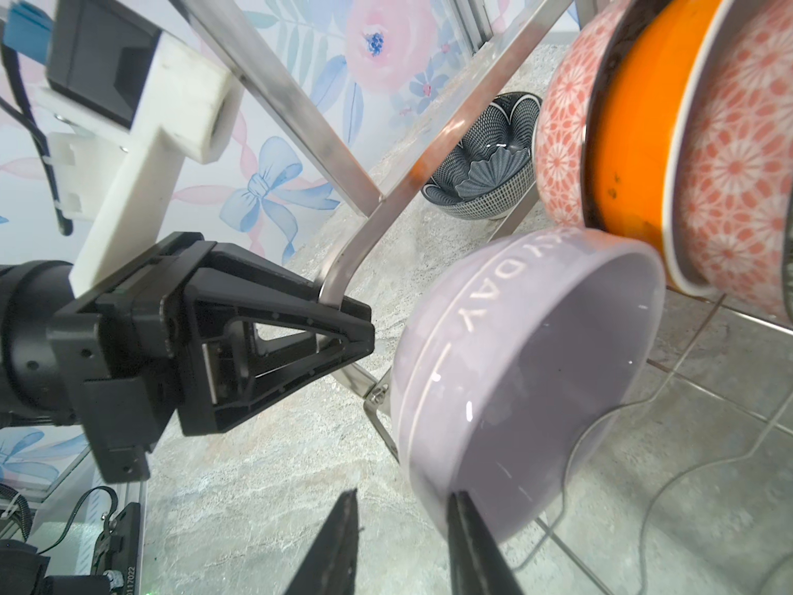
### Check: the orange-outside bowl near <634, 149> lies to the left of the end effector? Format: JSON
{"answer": false}

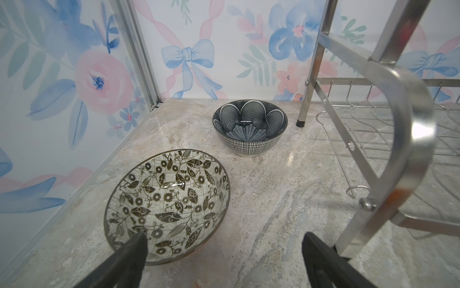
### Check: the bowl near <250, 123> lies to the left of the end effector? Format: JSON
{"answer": false}

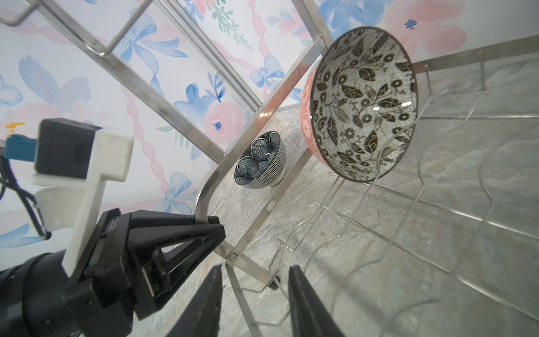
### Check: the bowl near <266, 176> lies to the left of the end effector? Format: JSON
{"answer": false}

